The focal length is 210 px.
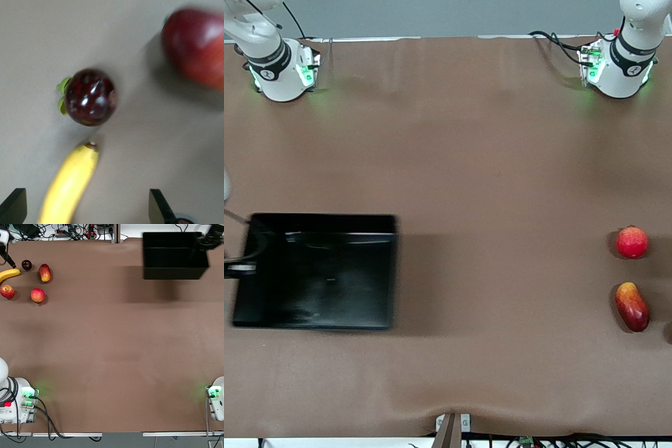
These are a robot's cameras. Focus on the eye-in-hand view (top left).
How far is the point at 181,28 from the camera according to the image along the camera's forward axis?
206 millimetres

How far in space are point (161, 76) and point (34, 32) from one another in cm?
16.5

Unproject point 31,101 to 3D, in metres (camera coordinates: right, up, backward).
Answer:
(-0.101, 0.013, -0.257)

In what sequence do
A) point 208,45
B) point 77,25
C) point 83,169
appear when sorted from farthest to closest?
point 77,25
point 83,169
point 208,45

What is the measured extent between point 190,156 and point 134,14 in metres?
0.186

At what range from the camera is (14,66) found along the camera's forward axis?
0.255 meters

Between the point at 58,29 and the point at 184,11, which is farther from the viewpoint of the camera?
the point at 58,29

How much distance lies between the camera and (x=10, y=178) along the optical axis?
0.262m

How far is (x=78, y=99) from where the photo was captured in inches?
8.30

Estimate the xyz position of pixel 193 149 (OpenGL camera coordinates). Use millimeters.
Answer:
(102, -47, -264)

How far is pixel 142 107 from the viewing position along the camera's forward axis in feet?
0.853

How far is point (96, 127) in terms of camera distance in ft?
0.856

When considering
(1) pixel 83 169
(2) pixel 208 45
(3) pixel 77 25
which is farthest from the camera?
(3) pixel 77 25

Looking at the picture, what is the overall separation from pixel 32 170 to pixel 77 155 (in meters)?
0.076

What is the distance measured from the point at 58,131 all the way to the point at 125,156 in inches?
3.60

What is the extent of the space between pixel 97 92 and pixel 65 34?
9.6 cm

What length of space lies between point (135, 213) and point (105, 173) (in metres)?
0.066

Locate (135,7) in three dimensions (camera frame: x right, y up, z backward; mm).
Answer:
(28, 124, -253)

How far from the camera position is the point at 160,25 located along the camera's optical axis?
0.254 m

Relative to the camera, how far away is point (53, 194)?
22.9 cm

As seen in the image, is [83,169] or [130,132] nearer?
[83,169]

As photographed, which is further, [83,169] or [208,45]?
[83,169]

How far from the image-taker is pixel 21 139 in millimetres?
260
